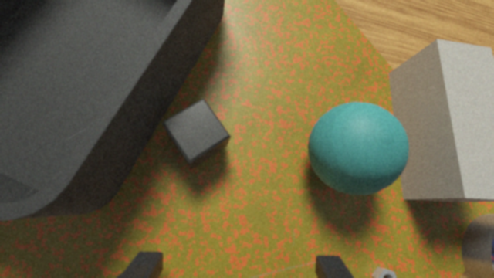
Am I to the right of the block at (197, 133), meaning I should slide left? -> Yes
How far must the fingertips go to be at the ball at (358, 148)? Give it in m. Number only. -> 0.066
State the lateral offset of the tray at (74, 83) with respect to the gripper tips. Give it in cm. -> left by 8.0
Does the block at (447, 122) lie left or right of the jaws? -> right
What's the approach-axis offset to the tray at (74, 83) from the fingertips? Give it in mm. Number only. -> 28
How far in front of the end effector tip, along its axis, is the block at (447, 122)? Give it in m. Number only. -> 0.019
